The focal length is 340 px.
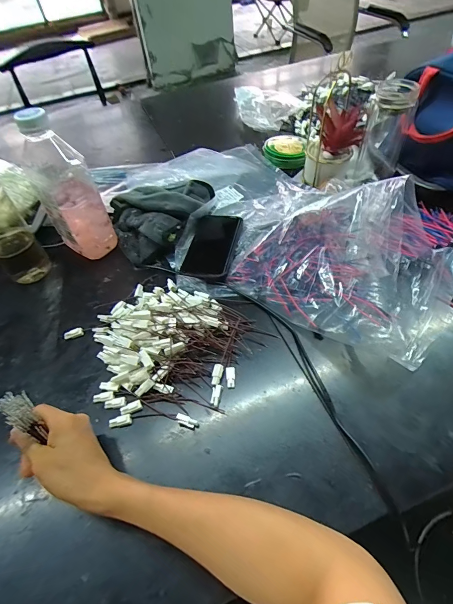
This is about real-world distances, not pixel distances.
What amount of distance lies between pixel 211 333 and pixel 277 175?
418 millimetres

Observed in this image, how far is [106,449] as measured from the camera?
392 millimetres

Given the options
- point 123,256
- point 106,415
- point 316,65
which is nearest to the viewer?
point 106,415

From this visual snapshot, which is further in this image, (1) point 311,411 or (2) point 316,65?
(2) point 316,65

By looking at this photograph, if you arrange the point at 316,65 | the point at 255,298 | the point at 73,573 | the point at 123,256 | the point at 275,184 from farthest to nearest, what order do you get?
the point at 316,65 → the point at 275,184 → the point at 123,256 → the point at 255,298 → the point at 73,573

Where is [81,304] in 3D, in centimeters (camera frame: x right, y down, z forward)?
(-22.0, 0.4, 51.3)

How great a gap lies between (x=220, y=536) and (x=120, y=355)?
0.23 metres

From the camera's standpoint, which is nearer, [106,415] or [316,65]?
[106,415]

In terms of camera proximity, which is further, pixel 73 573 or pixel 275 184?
pixel 275 184

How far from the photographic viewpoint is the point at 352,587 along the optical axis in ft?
0.76

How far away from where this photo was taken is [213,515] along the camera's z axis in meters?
0.28

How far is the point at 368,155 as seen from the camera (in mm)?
623

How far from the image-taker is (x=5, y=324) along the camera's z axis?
53.4cm

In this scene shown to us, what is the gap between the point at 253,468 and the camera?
358mm

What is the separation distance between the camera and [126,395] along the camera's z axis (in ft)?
1.37

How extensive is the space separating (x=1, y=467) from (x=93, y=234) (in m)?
0.36

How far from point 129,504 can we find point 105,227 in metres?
0.44

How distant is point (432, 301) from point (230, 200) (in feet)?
1.31

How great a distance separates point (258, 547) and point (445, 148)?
0.60 meters

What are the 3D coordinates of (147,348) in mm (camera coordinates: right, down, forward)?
(-99, 58, 423)

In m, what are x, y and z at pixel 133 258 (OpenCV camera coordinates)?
(-0.159, -0.073, 0.573)

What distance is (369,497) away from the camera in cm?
32.9

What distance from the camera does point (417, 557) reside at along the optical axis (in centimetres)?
88.5
